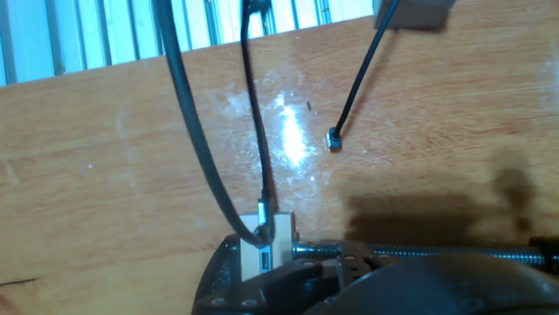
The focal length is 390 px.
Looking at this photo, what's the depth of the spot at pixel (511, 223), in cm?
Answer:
The depth is 30.3 centimetres.
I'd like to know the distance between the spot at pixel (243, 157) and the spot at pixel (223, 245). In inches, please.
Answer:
Looks like 2.8 inches.
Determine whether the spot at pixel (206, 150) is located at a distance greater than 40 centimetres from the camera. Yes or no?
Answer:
No
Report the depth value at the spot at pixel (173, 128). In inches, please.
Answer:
The depth is 12.8 inches.
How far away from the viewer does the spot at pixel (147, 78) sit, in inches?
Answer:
Roughly 13.0 inches.
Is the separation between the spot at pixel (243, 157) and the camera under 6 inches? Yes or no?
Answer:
No
